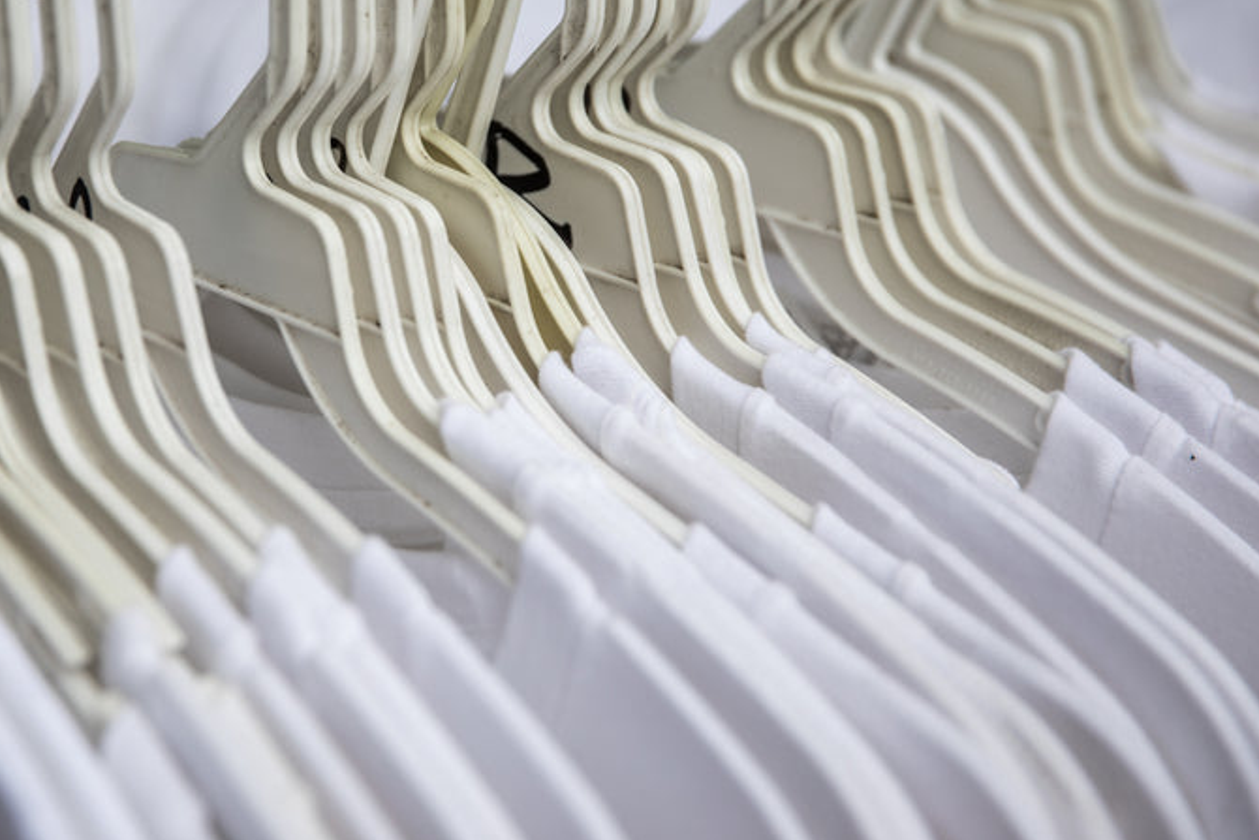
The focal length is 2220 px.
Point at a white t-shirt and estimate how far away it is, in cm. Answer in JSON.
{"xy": [848, 493], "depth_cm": 55.5}
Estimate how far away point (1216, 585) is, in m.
0.559
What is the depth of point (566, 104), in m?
0.639
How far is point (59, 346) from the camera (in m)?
0.554
